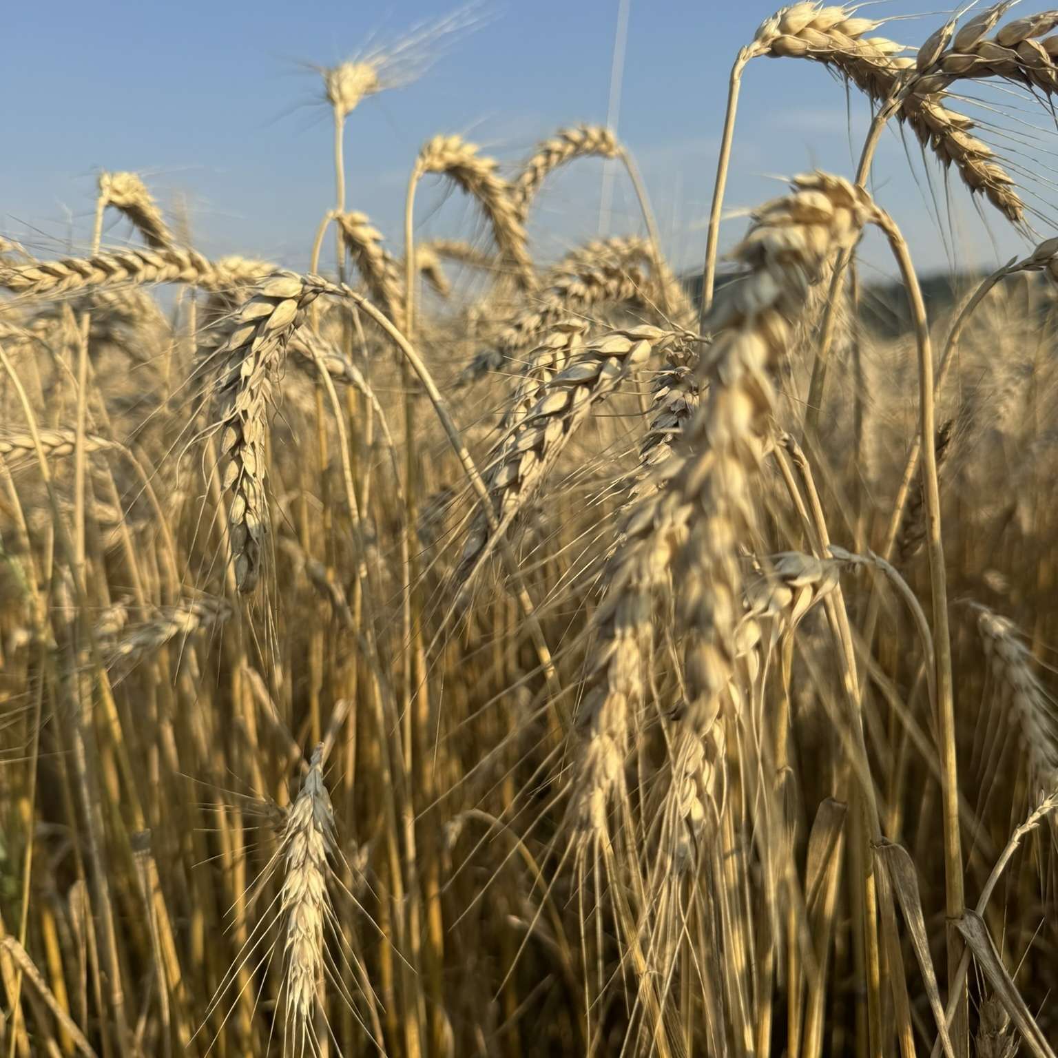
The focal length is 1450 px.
the wheat ear seen at (251, 410) depth (from camera) (inches) ... 15.7
the wheat ear seen at (251, 410) tip-to-tip length (inches) ... 3.3
the wheat ear seen at (251, 410) physical width (inches) ... 0.5
